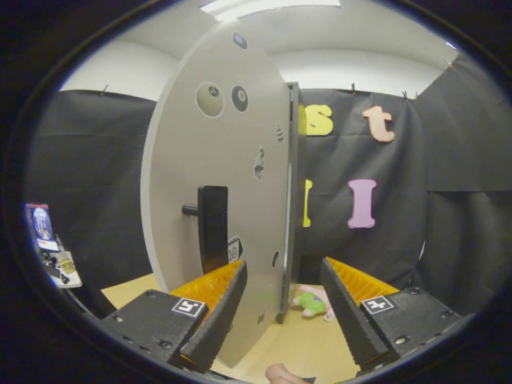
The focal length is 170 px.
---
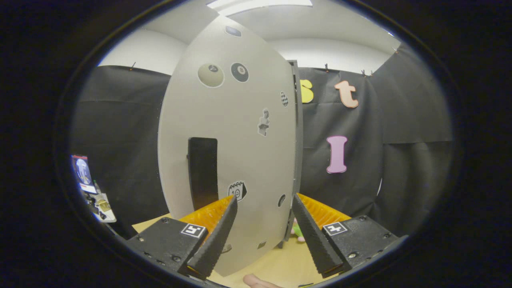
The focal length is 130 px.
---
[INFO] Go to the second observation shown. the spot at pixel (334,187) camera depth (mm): 782
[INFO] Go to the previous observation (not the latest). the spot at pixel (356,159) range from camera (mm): 789
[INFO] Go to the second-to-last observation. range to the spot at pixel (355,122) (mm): 778
